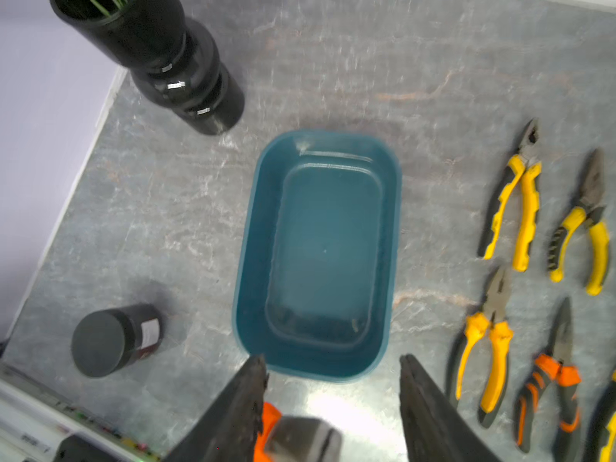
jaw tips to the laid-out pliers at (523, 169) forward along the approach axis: 24.7 centimeters.
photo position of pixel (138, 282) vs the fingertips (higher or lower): Higher.
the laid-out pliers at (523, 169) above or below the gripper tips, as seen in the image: Above.
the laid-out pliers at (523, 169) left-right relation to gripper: Right.
